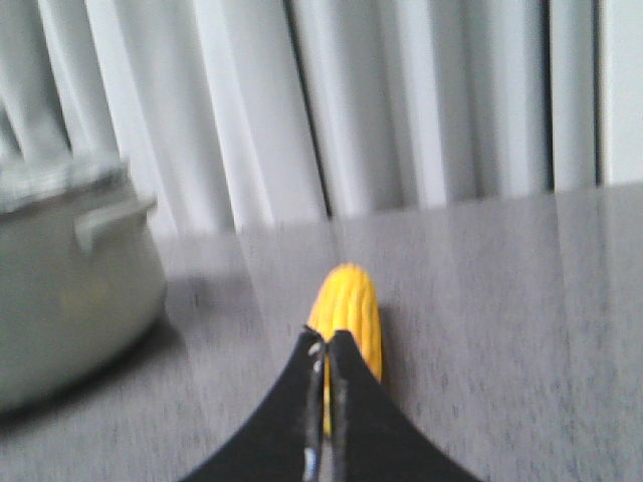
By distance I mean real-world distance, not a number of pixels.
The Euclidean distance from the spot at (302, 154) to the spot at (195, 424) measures 48 centimeters.
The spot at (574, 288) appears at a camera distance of 38 centimeters.
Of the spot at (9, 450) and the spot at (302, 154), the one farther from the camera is the spot at (302, 154).
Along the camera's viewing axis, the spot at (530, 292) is 39 centimeters out.
